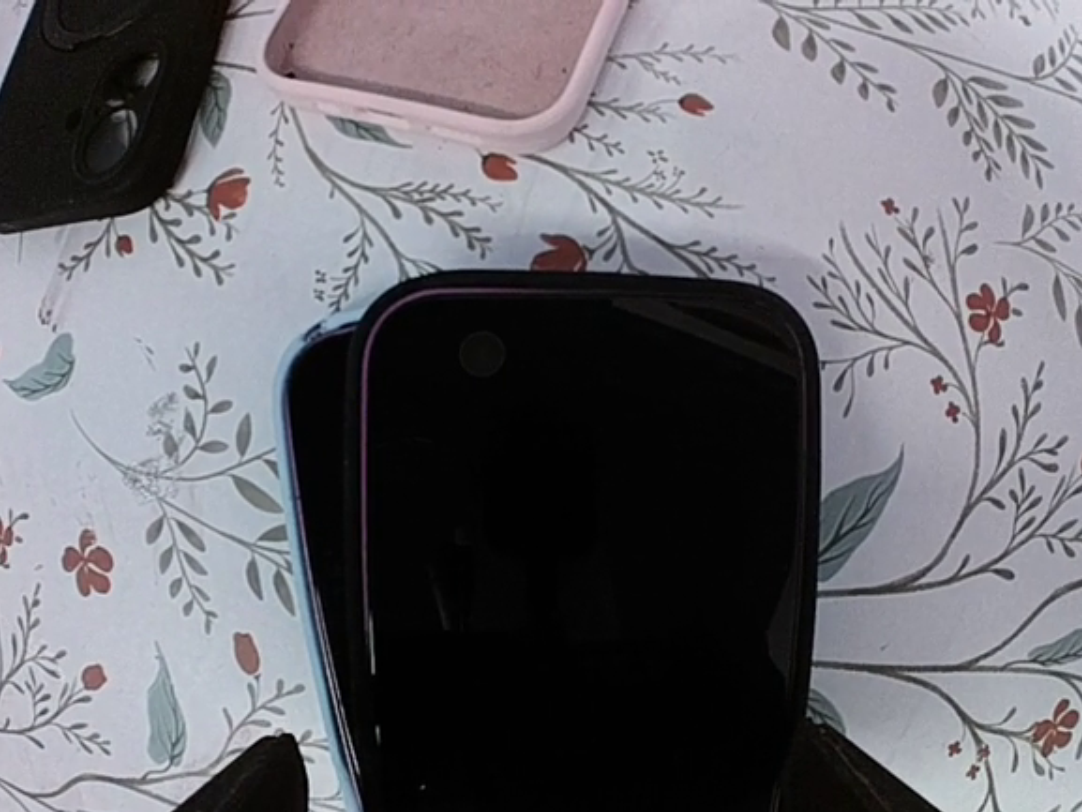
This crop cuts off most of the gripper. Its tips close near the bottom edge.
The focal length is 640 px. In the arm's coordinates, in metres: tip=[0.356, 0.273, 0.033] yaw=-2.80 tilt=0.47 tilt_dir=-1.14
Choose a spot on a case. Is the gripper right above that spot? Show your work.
Case: at (497, 74)
Spot straight below the gripper: (545, 764)
Offset right in the picture ≈ -0.007 m
Offset up in the picture ≈ 0.132 m
Picture right, in the arm's axes = (cos(yaw), sin(yaw)) = (cos(-2.80), sin(-2.80)) = (-0.942, -0.335)
Picture up, in the arm's axes = (-sin(yaw), cos(yaw)) = (0.335, -0.942)
Move = offset right × picture right + offset up × picture up = -0.007 × (-0.942, -0.335) + 0.132 × (0.335, -0.942) = (0.051, -0.122) m
Goal = tip + move = (0.356, 0.273) + (0.051, -0.122) = (0.407, 0.151) m
Length of the move = √(0.051² + (-0.122)²) = 0.132 m
Lined up (within 0.02 m)? 0.132 ≥ 0.02, so no
